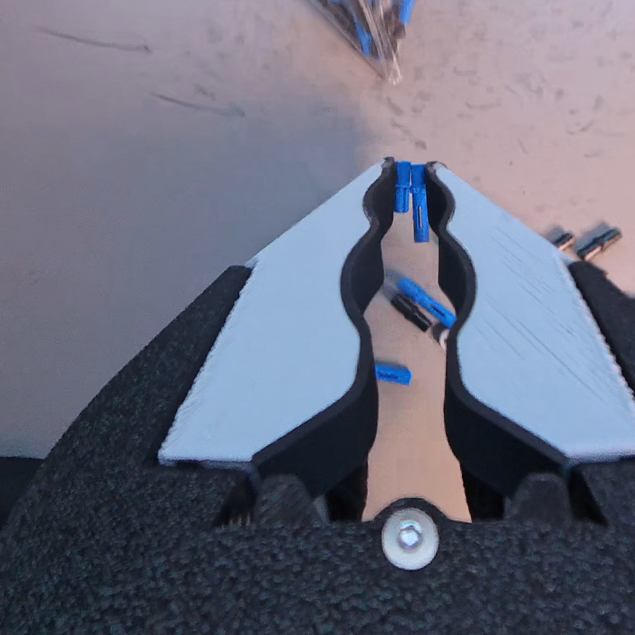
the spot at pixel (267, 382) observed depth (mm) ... 79
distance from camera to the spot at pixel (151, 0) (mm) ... 174
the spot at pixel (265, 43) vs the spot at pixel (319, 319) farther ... spot at pixel (265, 43)
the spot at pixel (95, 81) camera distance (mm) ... 182
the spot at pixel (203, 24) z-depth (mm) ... 173
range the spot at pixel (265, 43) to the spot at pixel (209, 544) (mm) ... 164
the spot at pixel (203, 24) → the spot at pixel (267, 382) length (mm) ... 152
